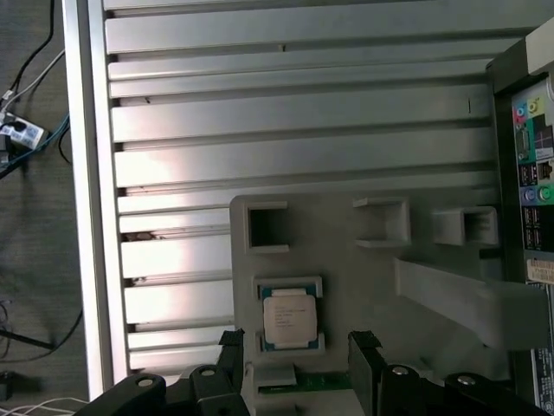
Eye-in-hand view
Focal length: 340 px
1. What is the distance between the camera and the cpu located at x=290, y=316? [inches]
11.0 inches
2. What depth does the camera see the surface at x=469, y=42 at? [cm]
30.8 centimetres
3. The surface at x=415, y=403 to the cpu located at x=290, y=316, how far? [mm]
189 millimetres
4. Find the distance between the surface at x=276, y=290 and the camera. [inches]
11.0 inches
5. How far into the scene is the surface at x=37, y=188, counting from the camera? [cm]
108.9 centimetres
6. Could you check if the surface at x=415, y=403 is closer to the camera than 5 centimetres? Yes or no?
No
